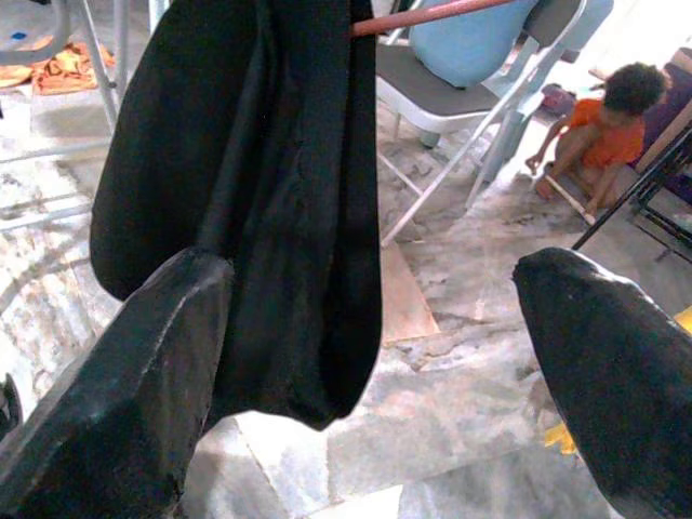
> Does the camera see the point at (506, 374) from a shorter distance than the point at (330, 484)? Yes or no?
No.
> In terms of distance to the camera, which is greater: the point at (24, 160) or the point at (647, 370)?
My answer is the point at (24, 160).
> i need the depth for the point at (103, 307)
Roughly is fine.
Looks like 95 cm.
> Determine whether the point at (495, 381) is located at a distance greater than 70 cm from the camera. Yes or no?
Yes.
